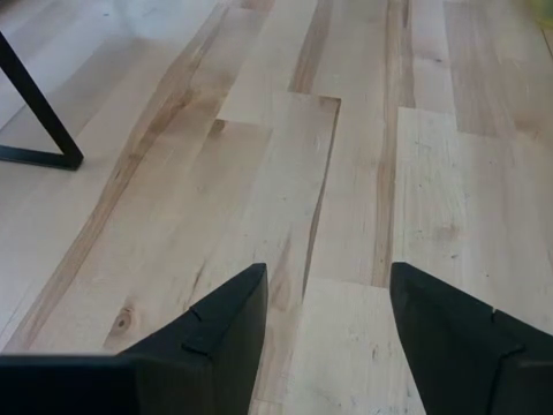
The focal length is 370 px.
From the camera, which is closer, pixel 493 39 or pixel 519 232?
pixel 519 232

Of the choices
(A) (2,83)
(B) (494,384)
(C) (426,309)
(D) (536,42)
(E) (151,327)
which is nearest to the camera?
(B) (494,384)

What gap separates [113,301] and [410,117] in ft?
0.757

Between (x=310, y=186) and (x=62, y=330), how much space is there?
15.2 centimetres

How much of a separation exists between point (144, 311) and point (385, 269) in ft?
0.410

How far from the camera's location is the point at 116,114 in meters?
0.280

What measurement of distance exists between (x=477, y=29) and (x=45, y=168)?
391 mm

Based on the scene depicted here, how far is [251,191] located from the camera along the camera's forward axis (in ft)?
0.763

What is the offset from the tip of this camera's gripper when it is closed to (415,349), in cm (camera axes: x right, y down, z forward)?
(1.7, 1.5, -2.0)

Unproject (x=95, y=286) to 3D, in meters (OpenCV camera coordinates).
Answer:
(-0.093, 0.041, 0.196)

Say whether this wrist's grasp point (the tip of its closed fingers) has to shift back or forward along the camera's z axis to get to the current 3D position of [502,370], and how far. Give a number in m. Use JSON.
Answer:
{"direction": "back", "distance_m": 0.052}

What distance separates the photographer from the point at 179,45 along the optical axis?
33.9 cm

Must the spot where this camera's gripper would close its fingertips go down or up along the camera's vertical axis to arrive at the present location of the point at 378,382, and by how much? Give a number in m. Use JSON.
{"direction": "down", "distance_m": 0.058}

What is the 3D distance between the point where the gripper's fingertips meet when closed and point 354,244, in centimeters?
10.2

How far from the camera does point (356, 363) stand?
16.8 centimetres

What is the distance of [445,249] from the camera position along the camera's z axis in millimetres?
204

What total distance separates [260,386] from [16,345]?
115 millimetres

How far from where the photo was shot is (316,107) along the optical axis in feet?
0.923

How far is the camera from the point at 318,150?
0.833 ft

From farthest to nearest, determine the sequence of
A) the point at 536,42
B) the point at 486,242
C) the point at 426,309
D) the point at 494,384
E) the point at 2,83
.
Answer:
the point at 536,42, the point at 2,83, the point at 486,242, the point at 426,309, the point at 494,384

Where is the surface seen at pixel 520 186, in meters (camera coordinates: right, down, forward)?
(0.157, -0.014, 0.230)

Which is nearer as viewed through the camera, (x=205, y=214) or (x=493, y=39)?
(x=205, y=214)

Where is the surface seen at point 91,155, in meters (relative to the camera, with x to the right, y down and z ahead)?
(-0.122, -0.035, 0.254)

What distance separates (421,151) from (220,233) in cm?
14.6

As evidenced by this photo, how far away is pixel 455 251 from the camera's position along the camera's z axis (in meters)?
0.202

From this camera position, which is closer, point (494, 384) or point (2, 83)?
point (494, 384)

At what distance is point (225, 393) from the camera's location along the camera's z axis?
0.065 metres
